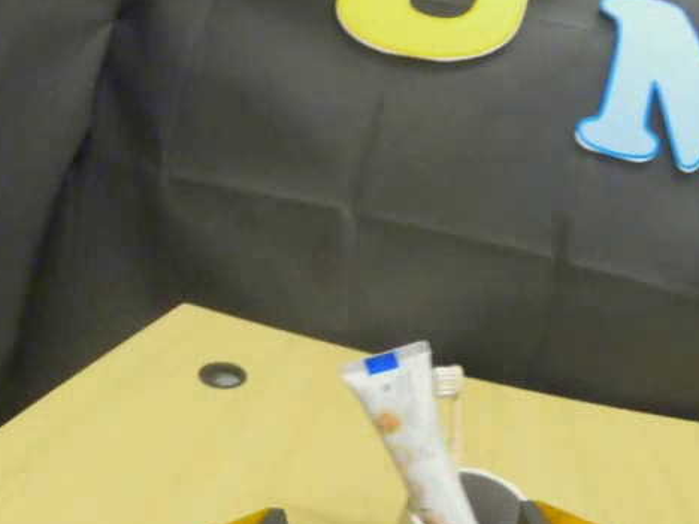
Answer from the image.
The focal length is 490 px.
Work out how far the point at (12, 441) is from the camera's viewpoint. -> ~35 centimetres
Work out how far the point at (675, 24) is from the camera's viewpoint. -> ~56 centimetres
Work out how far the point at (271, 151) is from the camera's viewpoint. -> ~78 centimetres
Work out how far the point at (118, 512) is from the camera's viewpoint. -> ~30 centimetres
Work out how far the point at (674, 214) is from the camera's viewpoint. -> ~63 centimetres
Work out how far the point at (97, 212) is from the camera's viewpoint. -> ~89 centimetres
